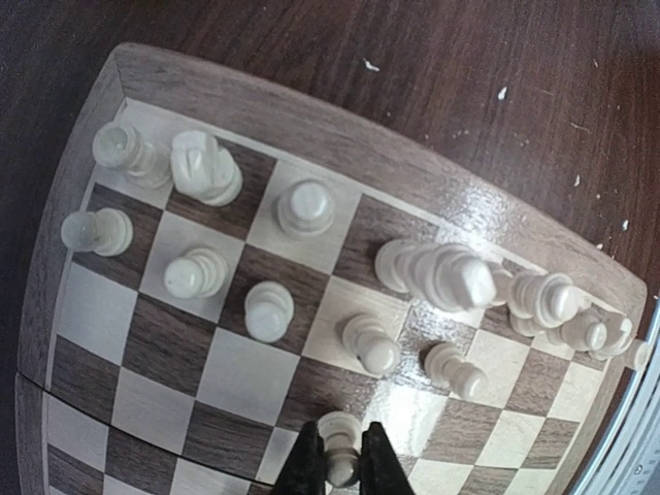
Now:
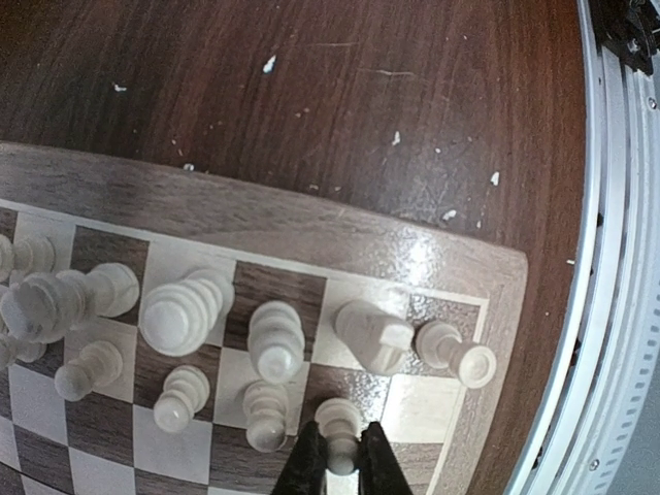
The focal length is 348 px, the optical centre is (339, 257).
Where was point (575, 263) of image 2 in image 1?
[658, 299]
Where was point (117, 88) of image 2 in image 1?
[368, 65]
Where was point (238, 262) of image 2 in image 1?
[504, 259]
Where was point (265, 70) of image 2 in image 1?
[499, 97]
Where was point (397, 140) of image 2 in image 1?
[578, 182]
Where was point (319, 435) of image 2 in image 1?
on the gripper
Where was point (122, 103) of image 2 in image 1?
[375, 82]
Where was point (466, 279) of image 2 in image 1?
[618, 298]
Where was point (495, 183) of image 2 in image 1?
[625, 228]
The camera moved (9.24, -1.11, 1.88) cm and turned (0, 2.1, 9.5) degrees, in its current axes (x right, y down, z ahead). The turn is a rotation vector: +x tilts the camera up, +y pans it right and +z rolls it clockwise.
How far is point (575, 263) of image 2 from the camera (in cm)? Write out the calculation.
In image 1: (658, 299)
Lens distortion: too large to triangulate
Depth by eye ≈ 16.7 cm
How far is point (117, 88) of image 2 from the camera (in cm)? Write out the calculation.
In image 1: (368, 65)
Lens distortion: too large to triangulate
Depth by eye ≈ 12.0 cm
